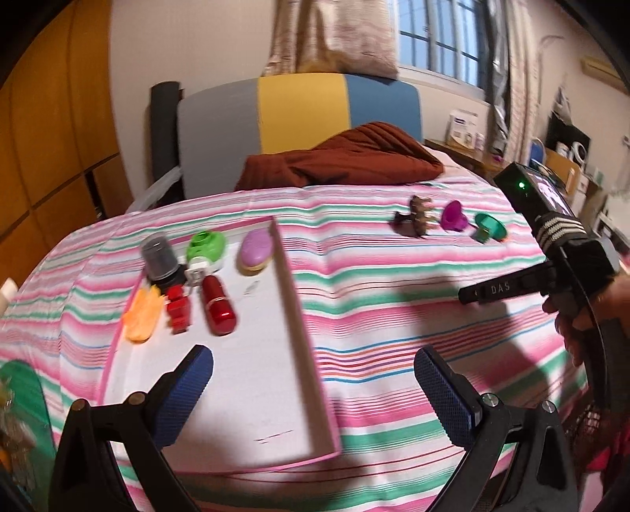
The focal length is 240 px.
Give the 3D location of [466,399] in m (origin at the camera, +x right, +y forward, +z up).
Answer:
(0.054, 0.064, -0.043)

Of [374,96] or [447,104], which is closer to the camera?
[374,96]

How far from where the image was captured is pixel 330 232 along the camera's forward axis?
13.97 inches

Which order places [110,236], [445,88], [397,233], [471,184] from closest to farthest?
[397,233] < [110,236] < [471,184] < [445,88]

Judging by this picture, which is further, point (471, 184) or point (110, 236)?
point (471, 184)

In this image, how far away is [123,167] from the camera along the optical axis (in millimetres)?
1014

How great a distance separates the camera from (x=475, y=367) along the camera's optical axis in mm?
170

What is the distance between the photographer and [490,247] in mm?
335

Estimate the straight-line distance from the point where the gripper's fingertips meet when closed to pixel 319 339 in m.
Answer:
0.083

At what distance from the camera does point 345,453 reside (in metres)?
0.134

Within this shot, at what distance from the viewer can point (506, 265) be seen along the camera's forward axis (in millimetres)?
291

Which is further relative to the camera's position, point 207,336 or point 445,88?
point 445,88

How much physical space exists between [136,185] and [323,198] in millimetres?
1370

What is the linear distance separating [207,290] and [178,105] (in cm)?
109.0

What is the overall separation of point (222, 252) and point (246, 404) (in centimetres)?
18.8

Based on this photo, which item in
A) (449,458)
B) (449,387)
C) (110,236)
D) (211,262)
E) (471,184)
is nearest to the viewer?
(449,387)

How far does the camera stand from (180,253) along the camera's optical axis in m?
0.322

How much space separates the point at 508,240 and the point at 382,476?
45.5cm

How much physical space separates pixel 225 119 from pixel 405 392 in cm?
110.5

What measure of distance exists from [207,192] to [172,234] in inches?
27.45

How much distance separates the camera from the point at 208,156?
893mm

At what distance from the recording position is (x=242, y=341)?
0.207 metres

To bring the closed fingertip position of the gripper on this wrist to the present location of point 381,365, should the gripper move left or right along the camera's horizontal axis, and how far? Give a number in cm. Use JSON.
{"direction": "right", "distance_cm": 5.8}

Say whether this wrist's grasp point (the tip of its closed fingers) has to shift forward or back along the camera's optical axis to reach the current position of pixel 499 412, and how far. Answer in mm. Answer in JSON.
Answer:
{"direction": "back", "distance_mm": 78}

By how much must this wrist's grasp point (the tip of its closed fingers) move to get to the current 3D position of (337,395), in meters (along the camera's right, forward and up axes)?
(0.019, 0.039, -0.057)

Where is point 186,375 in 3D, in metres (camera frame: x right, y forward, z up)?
(-0.050, 0.081, -0.040)

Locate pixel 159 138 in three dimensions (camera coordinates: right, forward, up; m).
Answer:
(-0.751, 0.867, 0.670)
